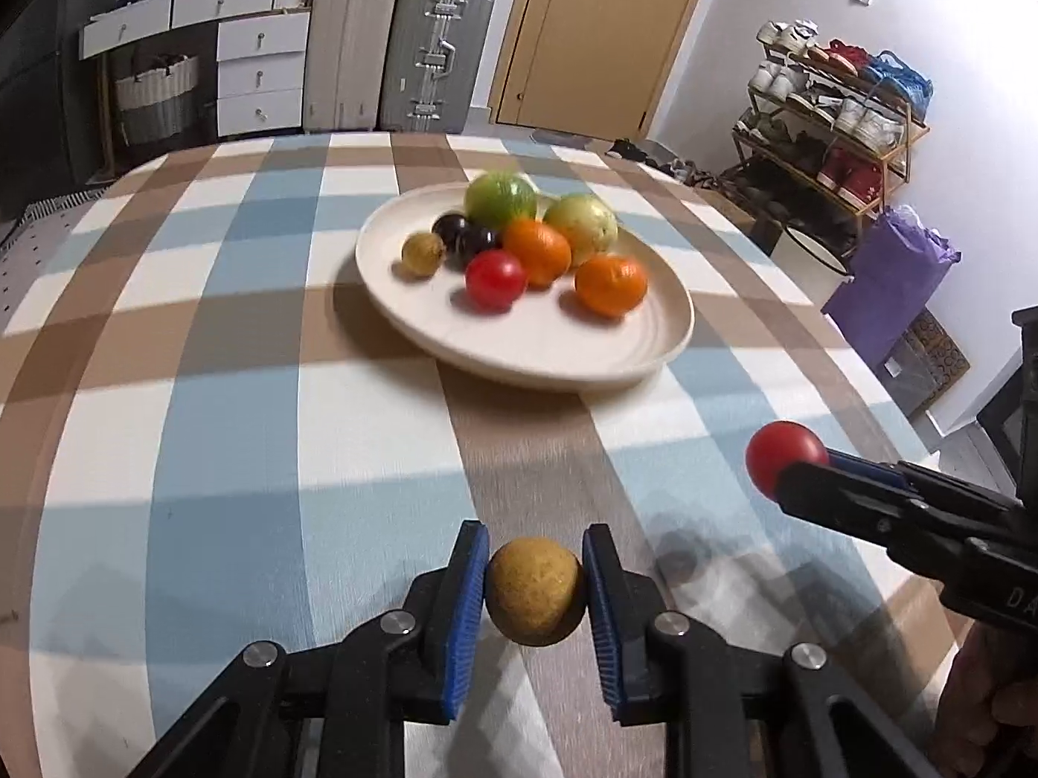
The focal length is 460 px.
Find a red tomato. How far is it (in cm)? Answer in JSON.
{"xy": [496, 280], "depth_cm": 25.0}
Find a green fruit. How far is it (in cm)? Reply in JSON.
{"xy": [501, 198], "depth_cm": 28.7}
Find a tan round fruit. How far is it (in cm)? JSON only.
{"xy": [535, 590], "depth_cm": 10.5}
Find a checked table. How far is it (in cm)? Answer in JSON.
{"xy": [176, 413], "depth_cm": 16.6}
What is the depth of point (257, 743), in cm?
4.4
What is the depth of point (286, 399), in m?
0.193
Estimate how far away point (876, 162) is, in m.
1.049
